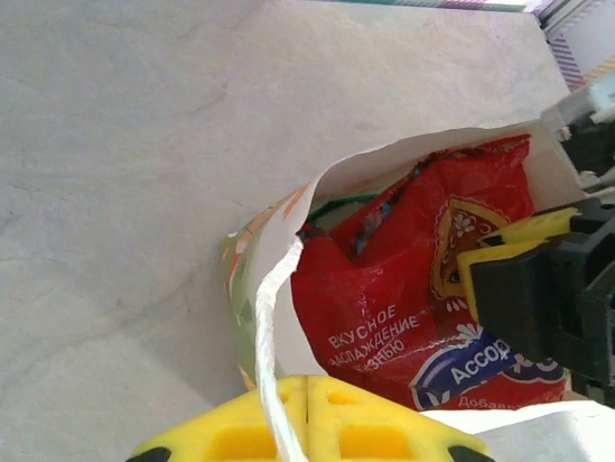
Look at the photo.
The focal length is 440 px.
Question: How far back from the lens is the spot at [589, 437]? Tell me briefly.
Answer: It's roughly 50.9 centimetres from the lens.

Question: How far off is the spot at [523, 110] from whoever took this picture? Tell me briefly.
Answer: That's 65.5 centimetres.

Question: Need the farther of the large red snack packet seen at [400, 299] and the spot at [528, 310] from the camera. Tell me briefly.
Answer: The large red snack packet seen at [400, 299] is the farther one.

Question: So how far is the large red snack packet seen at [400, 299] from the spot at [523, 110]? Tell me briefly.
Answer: 54.9 centimetres

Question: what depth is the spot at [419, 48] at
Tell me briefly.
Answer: Roughly 61.1 centimetres from the viewpoint.

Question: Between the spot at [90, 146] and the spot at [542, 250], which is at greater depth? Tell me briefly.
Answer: Probably the spot at [90, 146].

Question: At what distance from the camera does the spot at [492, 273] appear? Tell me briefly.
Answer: Looks like 21.1 centimetres.

